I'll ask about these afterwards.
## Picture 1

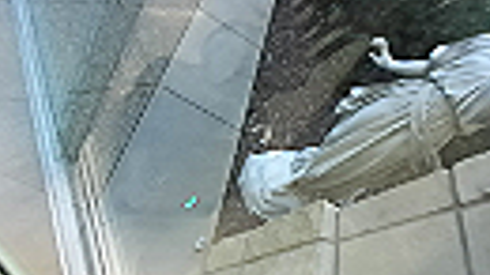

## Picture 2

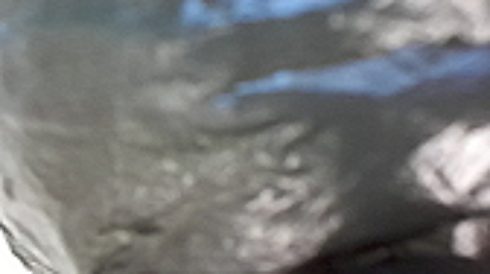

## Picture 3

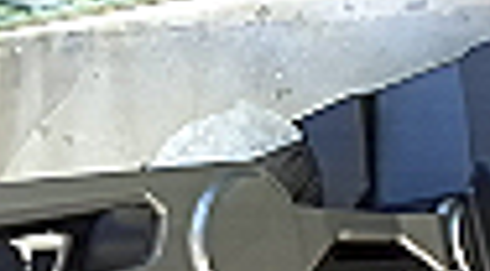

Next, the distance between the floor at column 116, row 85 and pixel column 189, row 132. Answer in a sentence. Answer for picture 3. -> I'd say 60.5 inches.
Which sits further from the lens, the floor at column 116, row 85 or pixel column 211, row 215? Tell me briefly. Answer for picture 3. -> the floor at column 116, row 85
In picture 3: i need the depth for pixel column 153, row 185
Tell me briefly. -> Somewhere near 12.6 inches.
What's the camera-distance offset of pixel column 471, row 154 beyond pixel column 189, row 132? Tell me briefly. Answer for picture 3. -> Just about 4.2 inches.
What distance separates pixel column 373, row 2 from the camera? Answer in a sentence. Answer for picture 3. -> I'd say 42.6 inches.
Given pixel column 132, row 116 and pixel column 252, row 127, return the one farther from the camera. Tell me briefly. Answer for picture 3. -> Probably pixel column 132, row 116.
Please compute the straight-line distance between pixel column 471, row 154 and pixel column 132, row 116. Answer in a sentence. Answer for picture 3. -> That's roughly 57.0 inches.
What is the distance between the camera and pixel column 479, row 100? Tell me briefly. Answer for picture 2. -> About 3.2 inches from the camera.
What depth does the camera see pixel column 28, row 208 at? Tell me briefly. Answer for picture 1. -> 43.7 inches.
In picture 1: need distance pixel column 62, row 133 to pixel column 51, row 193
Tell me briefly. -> Close to 9.4 inches.
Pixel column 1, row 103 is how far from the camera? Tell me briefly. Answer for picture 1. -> Estimated at 45.8 inches.
